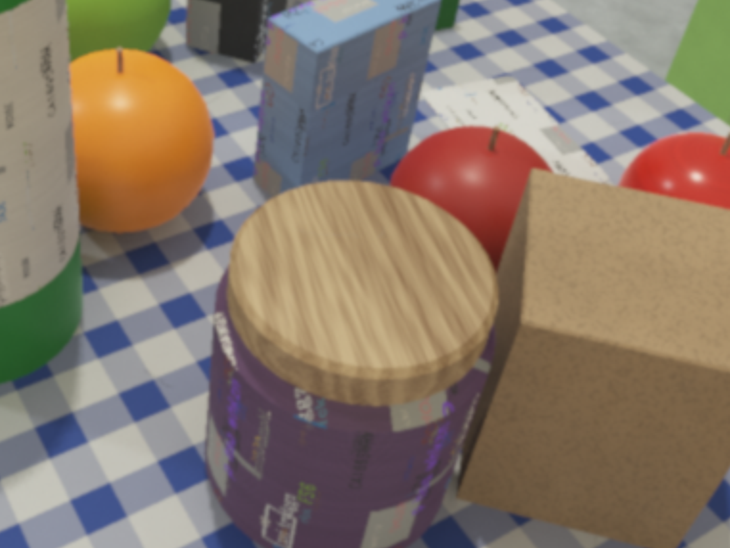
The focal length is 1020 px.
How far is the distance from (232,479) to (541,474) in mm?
97

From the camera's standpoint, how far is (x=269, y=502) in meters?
0.305

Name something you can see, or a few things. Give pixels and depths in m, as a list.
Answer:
- box (621, 361): 0.293 m
- jar (345, 370): 0.260 m

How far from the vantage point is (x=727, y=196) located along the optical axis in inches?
15.85

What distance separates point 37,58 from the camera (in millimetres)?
276

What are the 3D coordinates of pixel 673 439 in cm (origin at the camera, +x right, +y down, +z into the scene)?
(8.8, 4.7, 31.2)

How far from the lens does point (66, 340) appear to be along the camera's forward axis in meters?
0.369

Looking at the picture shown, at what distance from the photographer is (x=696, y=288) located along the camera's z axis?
0.309m

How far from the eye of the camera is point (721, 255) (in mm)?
320

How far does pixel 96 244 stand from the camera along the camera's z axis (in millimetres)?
408

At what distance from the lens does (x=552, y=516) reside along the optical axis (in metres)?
0.350

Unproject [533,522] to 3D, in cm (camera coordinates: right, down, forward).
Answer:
(5.4, 8.1, 35.3)
